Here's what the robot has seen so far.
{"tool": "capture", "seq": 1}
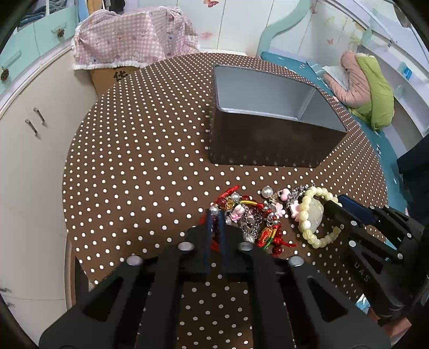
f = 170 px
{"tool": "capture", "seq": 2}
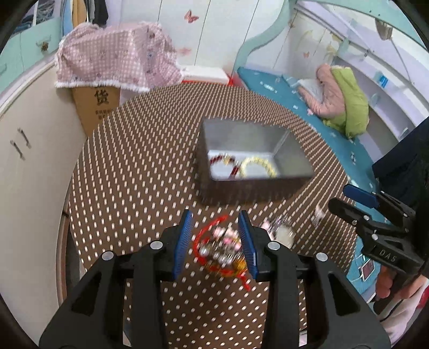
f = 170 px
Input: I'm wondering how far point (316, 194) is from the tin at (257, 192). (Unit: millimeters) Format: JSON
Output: {"answer_mm": 153}
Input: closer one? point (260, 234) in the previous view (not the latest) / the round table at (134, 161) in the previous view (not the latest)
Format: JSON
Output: {"answer": "point (260, 234) in the previous view (not the latest)"}
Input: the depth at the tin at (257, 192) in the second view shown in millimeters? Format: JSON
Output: {"answer_mm": 195}
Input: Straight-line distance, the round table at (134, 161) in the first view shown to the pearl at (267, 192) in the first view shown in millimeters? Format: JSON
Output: {"answer_mm": 141}
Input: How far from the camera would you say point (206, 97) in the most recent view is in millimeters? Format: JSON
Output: {"answer_mm": 371}
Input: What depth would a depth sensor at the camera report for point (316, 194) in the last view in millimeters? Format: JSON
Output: {"answer_mm": 262}
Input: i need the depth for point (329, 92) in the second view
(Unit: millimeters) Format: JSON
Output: {"answer_mm": 977}
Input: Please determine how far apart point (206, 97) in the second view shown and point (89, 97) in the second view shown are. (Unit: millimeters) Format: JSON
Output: {"answer_mm": 853}
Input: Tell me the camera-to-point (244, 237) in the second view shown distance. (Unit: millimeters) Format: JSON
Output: {"answer_mm": 94}
